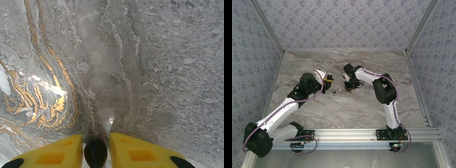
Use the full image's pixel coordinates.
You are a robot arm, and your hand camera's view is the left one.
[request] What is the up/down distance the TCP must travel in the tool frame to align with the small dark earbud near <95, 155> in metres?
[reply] Down 0.002 m
